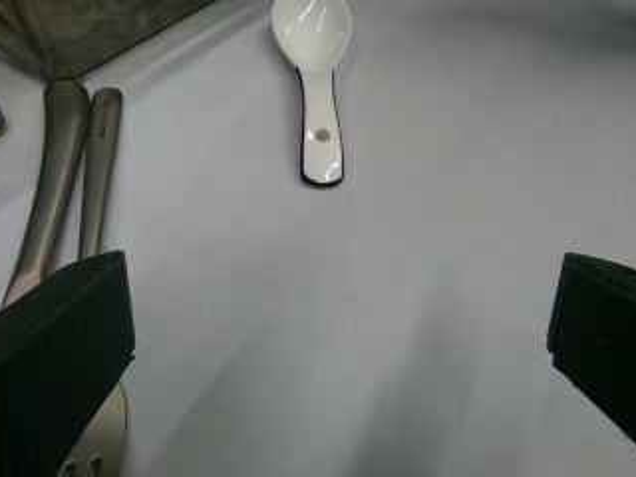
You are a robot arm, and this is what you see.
**For this image, determine the depth of the spot at pixel (372, 193). Use centimeters. Format: JSON**
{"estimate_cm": 17.5}

**For this image, determine the depth of the spot at pixel (245, 124). Use centimeters. Format: JSON**
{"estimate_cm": 19.2}

**For this image, determine the depth of the spot at pixel (281, 372). Use centimeters. Format: JSON**
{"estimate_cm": 12.6}

**For this image, determine the depth of the spot at pixel (485, 86). Use centimeters. Format: JSON**
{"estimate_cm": 23.6}

**For this image, determine the depth of the spot at pixel (515, 72). Use centimeters. Format: JSON**
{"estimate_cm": 24.9}

